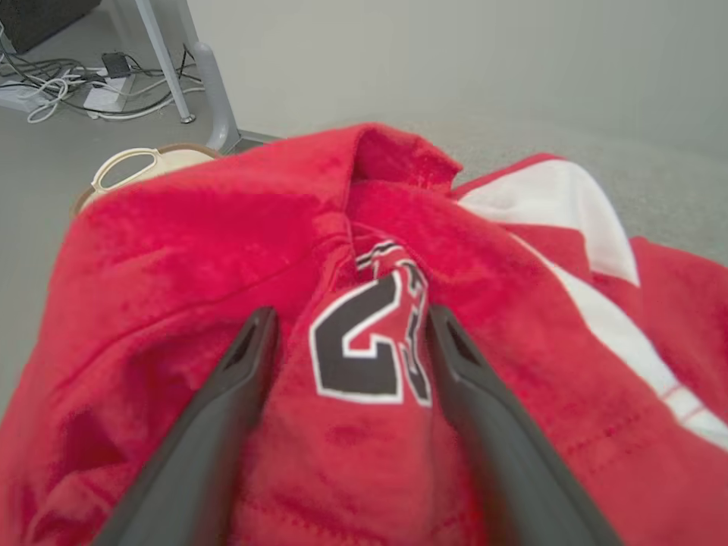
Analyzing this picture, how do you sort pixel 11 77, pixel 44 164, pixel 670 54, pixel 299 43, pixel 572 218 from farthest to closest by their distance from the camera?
1. pixel 11 77
2. pixel 44 164
3. pixel 299 43
4. pixel 670 54
5. pixel 572 218

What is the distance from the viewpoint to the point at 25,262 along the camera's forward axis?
2.431 ft

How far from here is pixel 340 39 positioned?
580 millimetres

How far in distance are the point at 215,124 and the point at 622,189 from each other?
30.76 inches

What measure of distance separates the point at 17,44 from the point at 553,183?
1947mm

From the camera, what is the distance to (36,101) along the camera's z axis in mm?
1076

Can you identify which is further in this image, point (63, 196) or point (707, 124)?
point (63, 196)

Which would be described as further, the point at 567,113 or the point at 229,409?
the point at 567,113

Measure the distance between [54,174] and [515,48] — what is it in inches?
41.62

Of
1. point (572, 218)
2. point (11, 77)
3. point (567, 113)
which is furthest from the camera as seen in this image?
point (11, 77)

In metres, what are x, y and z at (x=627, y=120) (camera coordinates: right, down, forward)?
(0.361, -0.209, 0.510)

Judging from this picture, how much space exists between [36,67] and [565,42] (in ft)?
5.141

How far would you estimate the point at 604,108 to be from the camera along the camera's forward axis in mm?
510

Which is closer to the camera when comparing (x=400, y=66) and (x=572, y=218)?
(x=572, y=218)

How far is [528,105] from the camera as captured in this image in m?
0.547

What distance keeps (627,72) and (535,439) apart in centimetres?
57.9

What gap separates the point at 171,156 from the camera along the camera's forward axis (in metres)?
0.673

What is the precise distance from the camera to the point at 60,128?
3.392 ft

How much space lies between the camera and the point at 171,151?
2.230 feet

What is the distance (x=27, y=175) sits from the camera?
3.000ft

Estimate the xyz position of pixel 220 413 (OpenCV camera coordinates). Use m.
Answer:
(-0.028, 0.027, 0.070)

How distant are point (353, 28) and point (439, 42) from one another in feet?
0.433

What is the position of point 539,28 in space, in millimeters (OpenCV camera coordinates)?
(221, -308, 473)
